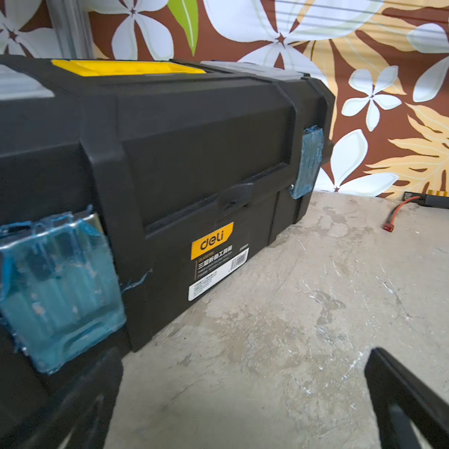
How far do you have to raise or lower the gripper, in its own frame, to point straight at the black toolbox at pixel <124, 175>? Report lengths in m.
up: 0.051 metres
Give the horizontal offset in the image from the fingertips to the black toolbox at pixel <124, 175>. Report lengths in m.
left: 0.061 metres
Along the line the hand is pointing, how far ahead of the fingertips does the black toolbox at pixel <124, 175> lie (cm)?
5.8 centimetres
